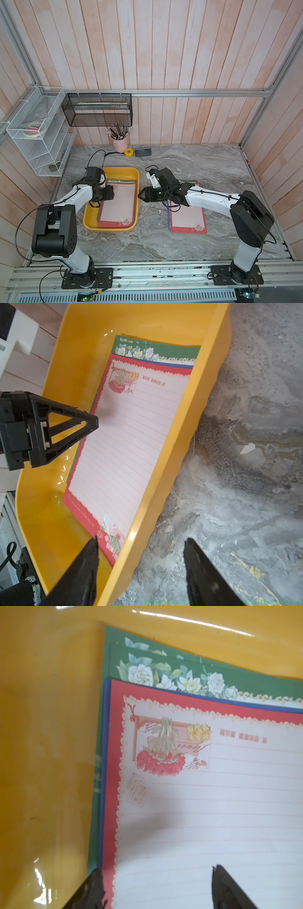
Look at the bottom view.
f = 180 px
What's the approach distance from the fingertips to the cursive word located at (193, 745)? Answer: 5.0 cm
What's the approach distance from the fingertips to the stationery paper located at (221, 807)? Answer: 3.9 cm
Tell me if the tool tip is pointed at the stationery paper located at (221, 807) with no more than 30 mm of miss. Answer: no
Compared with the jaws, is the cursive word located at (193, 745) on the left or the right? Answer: right
